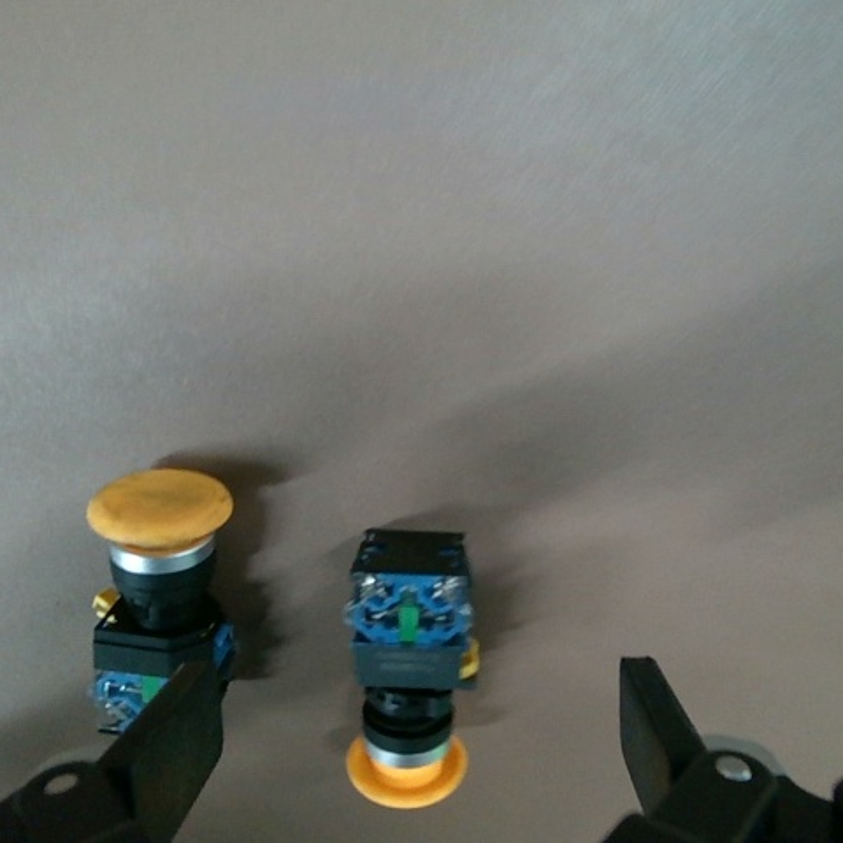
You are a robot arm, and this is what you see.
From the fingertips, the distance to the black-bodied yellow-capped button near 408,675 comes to 4.1 cm.
